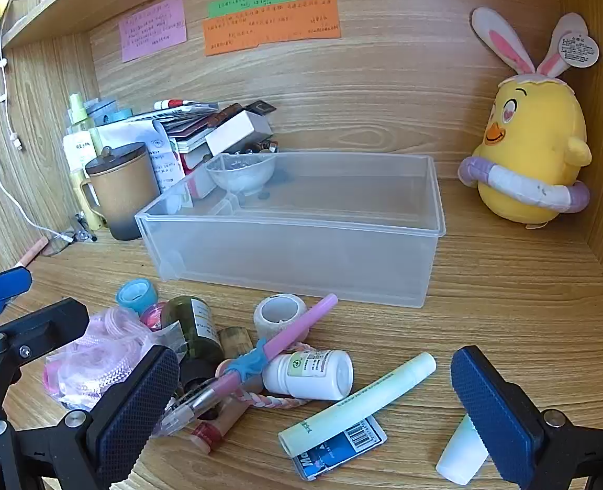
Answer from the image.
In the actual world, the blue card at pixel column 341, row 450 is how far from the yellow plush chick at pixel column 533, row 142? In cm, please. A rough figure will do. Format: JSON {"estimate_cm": 31}
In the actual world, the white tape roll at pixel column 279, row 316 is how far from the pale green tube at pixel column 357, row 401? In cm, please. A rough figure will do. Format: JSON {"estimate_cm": 9}
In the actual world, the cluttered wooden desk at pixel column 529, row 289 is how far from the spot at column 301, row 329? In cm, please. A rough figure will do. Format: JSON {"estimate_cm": 21}
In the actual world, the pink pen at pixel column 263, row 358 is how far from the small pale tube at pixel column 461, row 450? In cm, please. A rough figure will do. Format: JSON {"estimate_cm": 13}
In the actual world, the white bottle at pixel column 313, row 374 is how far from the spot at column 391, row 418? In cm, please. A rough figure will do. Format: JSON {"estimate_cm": 6}
